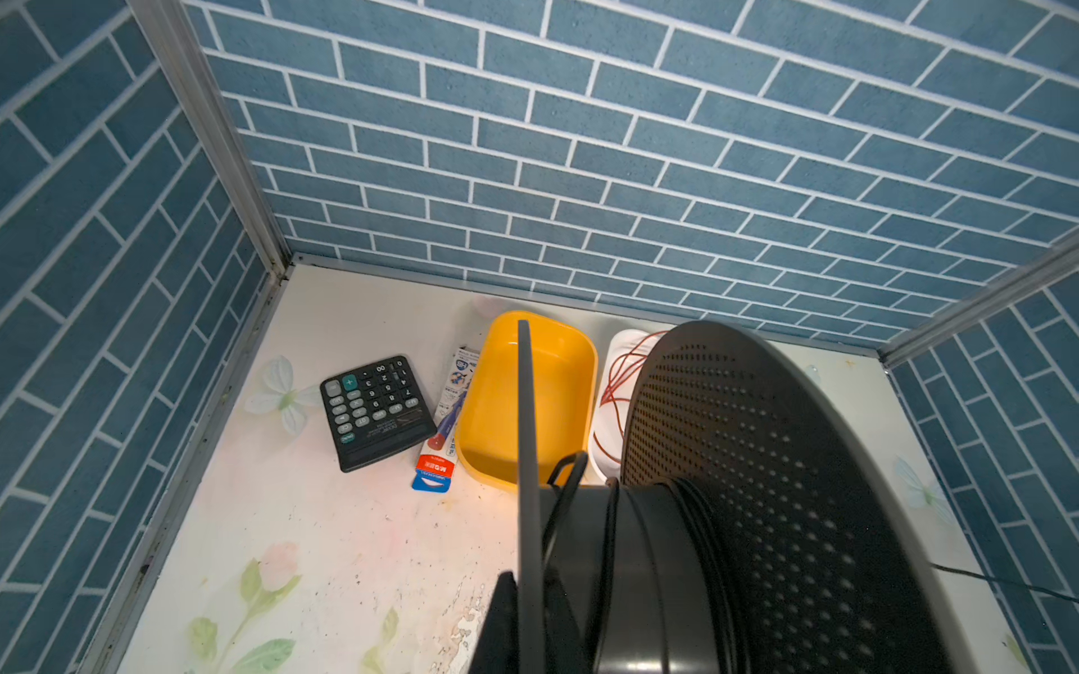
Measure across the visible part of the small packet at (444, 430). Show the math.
Actual span ≈ 19.7 cm
Endpoints: (429, 491), (466, 349)
Span in pixels = √((466 − 429)² + (491 − 349)²) = 147 px
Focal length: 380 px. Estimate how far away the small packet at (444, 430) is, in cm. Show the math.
Depth = focal length × actual span ÷ span in pixels = 380 × 19.7 ÷ 147 = 50.9 cm
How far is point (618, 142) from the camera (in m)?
0.48
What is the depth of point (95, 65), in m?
0.34
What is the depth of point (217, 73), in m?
0.43
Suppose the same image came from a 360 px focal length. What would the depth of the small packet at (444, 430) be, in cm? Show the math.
Depth = focal length × actual span ÷ span in pixels = 360 × 19.7 ÷ 147 = 48.2 cm
